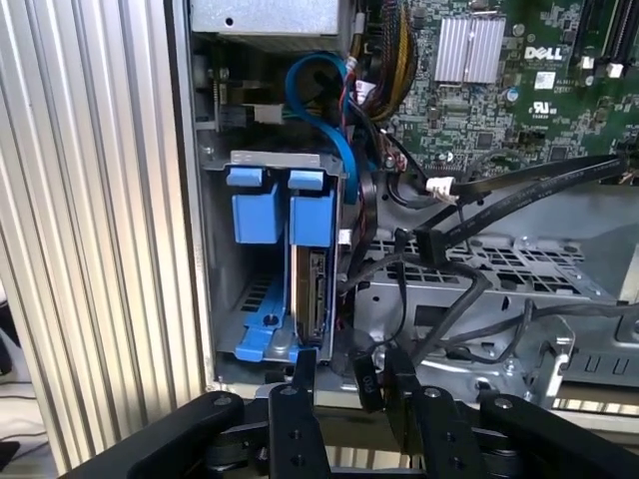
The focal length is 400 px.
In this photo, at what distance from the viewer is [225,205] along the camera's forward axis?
0.774 ft

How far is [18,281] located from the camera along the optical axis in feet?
1.39

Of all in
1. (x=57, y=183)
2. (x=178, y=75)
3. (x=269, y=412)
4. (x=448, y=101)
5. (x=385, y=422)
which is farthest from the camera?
(x=57, y=183)

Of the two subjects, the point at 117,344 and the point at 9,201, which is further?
the point at 117,344

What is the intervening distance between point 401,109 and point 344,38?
0.11 meters

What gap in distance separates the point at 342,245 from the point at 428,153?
0.376 feet

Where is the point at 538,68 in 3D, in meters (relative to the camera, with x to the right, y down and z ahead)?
(0.160, -0.128, 0.285)

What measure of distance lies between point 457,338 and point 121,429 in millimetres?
436

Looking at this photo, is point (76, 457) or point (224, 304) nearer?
point (224, 304)

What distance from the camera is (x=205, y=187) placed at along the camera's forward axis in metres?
0.21

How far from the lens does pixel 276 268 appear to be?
1.120 ft

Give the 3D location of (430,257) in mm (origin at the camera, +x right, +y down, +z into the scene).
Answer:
(45, 6, 162)

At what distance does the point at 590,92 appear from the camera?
288 mm

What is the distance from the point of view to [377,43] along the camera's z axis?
0.28m

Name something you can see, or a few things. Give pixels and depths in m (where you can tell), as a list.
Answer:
- black cables (519, 196)
- silver-grey disk (318, 299): 0.224 m
- blue carrier (310, 219): 0.200 m

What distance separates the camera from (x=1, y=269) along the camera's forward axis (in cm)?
41.6

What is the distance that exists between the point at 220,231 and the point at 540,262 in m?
0.25

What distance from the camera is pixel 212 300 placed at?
0.23 metres
